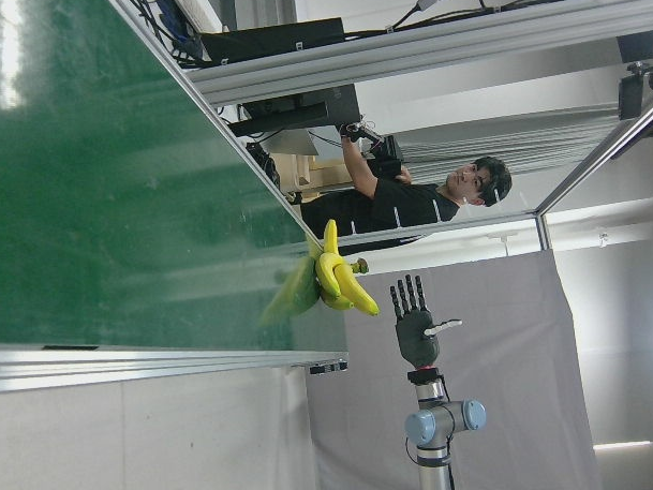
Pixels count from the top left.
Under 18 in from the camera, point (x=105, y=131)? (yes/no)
Yes.

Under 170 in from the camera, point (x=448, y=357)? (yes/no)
Yes.

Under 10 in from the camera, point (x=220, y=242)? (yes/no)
No.

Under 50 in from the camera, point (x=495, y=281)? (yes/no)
No.

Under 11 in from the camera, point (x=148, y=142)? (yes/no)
No.

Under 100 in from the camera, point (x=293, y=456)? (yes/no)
Yes.

